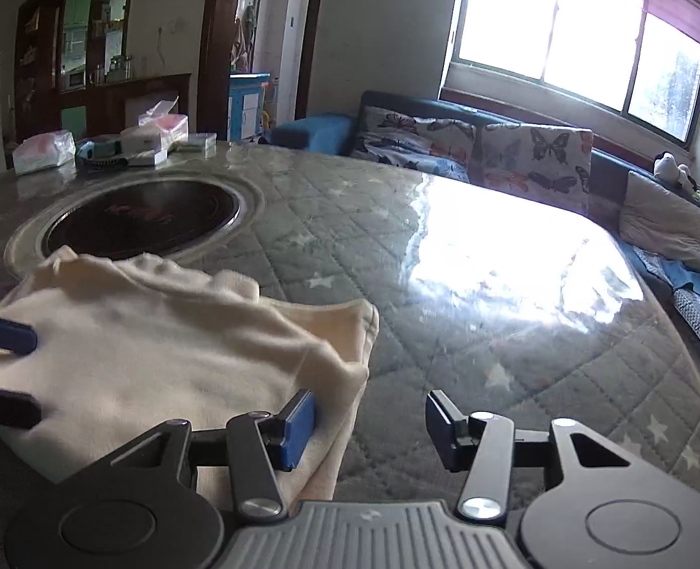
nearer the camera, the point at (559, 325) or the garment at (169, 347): the garment at (169, 347)
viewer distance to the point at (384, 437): 17 cm
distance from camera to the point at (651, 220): 153 cm
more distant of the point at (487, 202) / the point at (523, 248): the point at (487, 202)
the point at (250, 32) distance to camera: 334 cm
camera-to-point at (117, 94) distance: 171 cm
